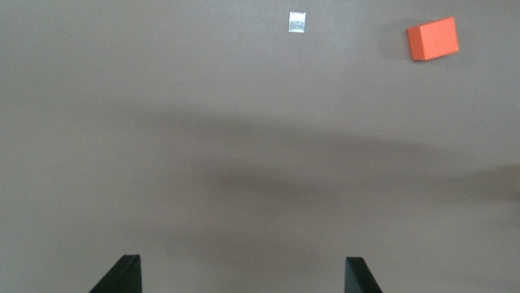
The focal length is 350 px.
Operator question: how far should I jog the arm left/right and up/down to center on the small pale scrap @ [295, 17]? 0.055 m right; 0.205 m up
